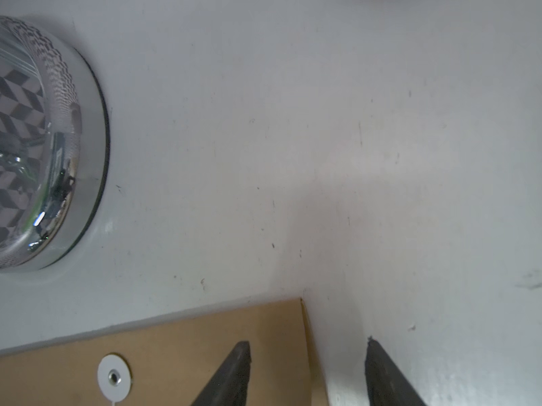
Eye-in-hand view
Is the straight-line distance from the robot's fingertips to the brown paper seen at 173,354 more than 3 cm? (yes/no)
yes

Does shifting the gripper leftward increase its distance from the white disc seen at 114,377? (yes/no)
no

